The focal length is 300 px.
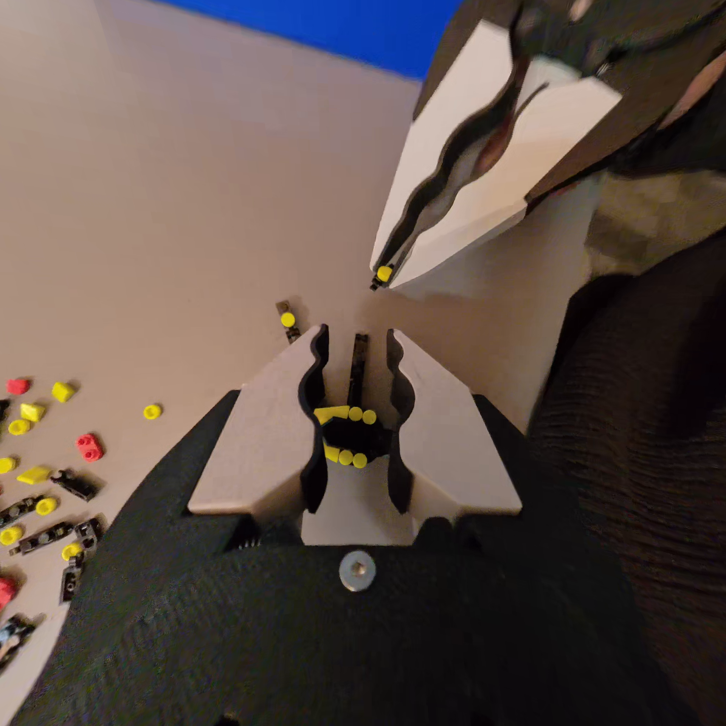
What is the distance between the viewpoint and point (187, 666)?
0.041 metres

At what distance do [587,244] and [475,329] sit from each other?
3.909 ft

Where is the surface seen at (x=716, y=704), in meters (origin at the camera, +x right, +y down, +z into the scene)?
(0.130, 0.126, 0.112)

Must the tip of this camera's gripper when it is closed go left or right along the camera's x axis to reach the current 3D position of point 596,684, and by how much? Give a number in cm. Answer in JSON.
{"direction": "right", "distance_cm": 3.0}

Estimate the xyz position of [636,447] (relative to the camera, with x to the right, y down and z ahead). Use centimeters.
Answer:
(14.0, 4.3, 15.6)

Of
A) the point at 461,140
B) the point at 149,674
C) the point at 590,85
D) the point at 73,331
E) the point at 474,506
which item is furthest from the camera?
the point at 73,331

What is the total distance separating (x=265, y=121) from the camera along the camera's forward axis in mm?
212

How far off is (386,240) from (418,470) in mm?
110

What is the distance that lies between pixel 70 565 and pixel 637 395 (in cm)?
30.9

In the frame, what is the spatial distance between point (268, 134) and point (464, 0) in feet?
0.453

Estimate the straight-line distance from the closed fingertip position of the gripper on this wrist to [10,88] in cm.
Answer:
27.5

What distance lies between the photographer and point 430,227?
0.133 m

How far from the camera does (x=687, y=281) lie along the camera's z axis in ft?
0.613

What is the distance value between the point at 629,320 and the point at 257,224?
0.795 ft

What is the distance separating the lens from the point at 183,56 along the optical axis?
210mm

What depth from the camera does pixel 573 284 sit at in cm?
22.4

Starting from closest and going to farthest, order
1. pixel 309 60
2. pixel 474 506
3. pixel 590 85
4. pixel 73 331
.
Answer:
pixel 474 506 → pixel 590 85 → pixel 73 331 → pixel 309 60

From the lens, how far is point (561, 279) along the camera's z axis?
0.734 feet

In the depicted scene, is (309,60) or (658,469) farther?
(309,60)

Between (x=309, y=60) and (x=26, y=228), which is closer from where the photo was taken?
(x=26, y=228)

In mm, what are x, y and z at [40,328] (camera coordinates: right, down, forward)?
(-184, -20, 174)

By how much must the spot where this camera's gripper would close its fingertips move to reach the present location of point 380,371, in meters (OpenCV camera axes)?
(0.011, 0.020, 0.044)

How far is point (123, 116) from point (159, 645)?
28.5 cm

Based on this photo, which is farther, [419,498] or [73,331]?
[73,331]

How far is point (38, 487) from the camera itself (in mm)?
162

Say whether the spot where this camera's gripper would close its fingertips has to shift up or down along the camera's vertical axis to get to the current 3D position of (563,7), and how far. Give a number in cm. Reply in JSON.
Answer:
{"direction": "up", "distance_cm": 11.2}

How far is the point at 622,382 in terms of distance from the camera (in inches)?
6.74
